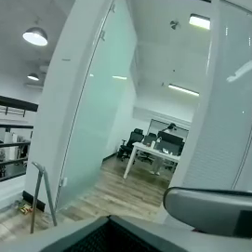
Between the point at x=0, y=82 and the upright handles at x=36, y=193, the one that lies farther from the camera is the point at x=0, y=82.
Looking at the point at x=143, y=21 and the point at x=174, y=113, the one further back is the point at x=174, y=113.
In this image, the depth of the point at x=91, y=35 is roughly 3.7 ft.
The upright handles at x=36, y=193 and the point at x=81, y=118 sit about 2.5 ft from each other.
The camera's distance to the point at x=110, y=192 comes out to 6.6 ft.
